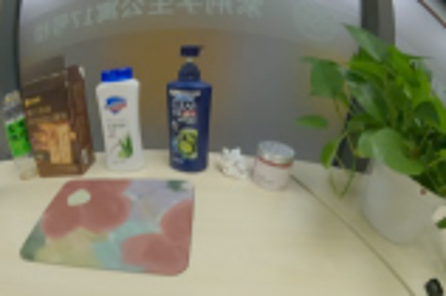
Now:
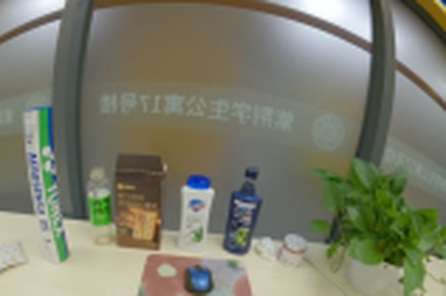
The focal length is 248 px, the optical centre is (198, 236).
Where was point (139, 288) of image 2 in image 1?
[37, 224]
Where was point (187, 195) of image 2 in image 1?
[103, 94]
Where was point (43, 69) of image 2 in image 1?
out of view
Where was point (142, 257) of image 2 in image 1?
[58, 186]
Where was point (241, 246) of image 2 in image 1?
[191, 159]
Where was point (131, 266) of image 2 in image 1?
[43, 197]
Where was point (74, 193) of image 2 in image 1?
hidden
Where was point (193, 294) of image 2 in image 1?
[98, 227]
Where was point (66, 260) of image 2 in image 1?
out of view
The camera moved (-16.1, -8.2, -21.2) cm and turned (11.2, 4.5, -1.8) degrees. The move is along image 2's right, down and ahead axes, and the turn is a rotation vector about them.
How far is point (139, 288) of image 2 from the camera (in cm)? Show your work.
Same point in image 1: (37, 224)
Lens distortion: too large to triangulate
Depth ≈ 53.2 cm
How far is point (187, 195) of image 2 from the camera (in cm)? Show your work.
Same point in image 1: (103, 94)
Lens distortion: too large to triangulate
Depth ≈ 58.8 cm
